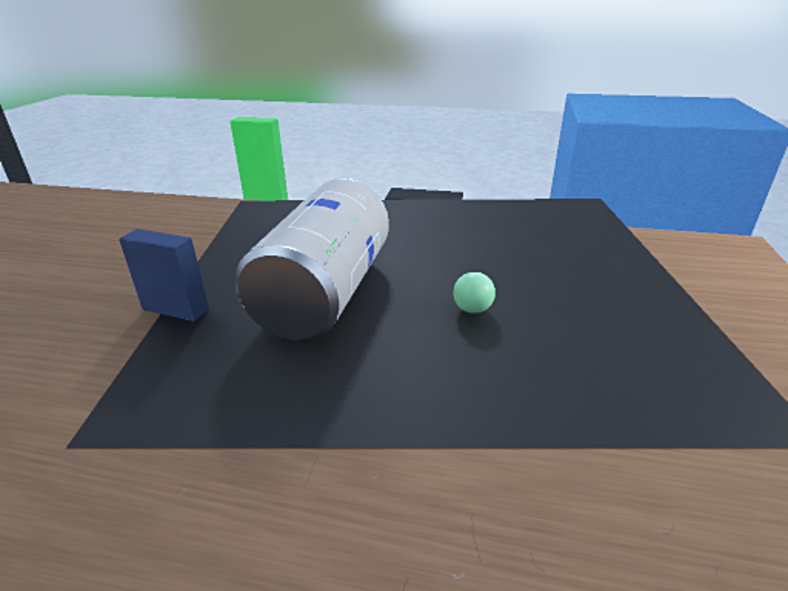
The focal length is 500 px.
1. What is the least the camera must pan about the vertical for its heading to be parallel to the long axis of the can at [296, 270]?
15 deg
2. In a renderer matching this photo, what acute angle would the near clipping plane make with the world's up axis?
32 deg
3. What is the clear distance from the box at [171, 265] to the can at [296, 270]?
3.7 cm
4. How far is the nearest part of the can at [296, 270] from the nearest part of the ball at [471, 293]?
6.0 cm
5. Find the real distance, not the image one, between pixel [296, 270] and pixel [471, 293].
11.3 cm
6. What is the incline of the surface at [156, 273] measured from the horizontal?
90 deg
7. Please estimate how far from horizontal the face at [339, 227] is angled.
36 deg
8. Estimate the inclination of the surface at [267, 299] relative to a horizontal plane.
90 deg
